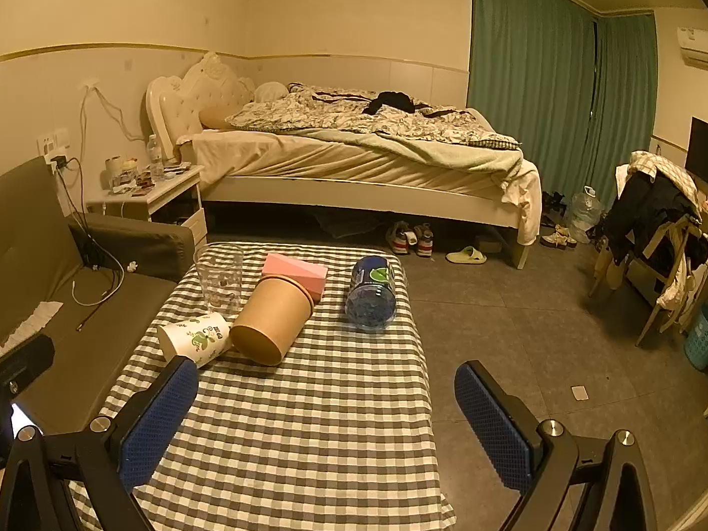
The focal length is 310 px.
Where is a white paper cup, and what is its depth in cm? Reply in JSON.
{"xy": [201, 337], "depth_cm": 33.8}
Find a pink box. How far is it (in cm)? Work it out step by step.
Position in the image: (309, 274)
Endpoints: (266, 257), (324, 286)
Span in the image = √((324 - 266)² + (286 - 257)²) = 65 px
True span ≈ 9.9 cm
Distance = focal length × true span / span in the image = 310 × 9.9 / 65 = 47.2 cm
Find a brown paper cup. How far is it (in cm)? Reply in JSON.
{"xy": [268, 324], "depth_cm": 34.5}
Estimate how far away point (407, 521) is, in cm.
21.3
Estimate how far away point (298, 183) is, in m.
1.47
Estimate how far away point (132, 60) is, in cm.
106.0
